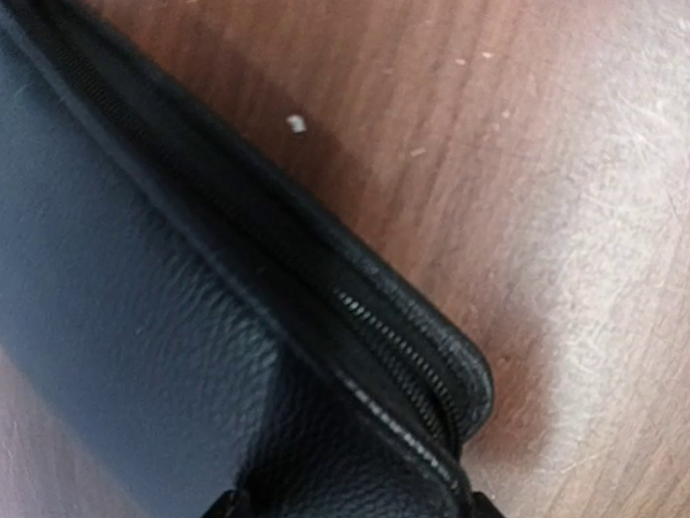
<question>How far is the black zip case seen at 109,283 from me, looking through this camera? [centimeters]</question>
<answer>9.2</answer>
<question>Of the spot at 603,432 and the spot at 420,464, is the latter farther from the camera? Write 1 for yes and 0 for no.</question>
<answer>0</answer>
<question>distance camera the spot at 82,100
[centimeters]</question>
<answer>8.7</answer>
<question>Distance of the spot at 659,404 from the lens? [centimeters]</question>
<answer>9.5</answer>
